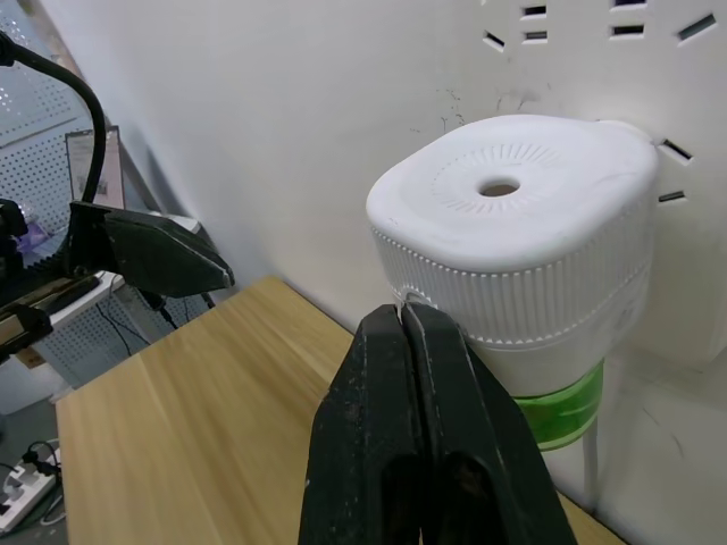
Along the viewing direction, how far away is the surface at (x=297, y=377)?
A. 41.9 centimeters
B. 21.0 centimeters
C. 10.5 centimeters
A
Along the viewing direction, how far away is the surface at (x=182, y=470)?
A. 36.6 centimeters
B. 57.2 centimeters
A
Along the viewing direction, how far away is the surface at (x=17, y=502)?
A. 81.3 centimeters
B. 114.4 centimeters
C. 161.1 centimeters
B
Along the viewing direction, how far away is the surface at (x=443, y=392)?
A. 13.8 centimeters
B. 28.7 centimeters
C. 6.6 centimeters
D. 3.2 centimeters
C
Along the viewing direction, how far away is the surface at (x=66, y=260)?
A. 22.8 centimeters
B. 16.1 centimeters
B
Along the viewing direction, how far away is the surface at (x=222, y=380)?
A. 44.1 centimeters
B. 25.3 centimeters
A
